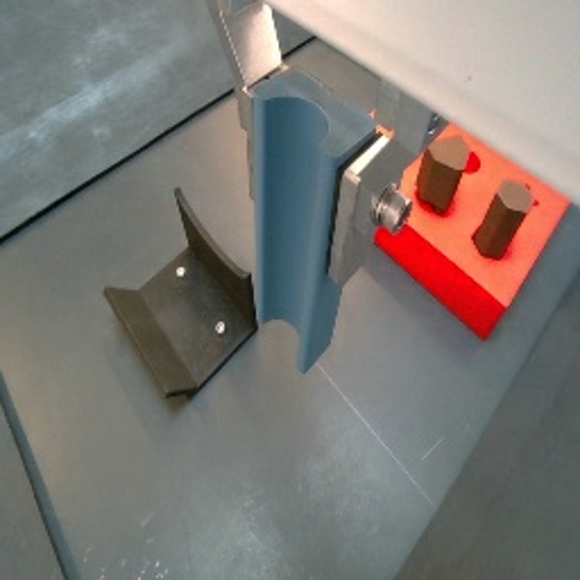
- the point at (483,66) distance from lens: 0.065 m.
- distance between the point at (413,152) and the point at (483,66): 0.034 m.
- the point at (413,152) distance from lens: 0.099 m.
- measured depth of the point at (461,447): 0.323 m.
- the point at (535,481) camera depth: 0.264 m.
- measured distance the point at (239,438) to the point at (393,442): 0.143 m.
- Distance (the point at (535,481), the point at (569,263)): 0.246 m.
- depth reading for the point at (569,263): 0.412 m.
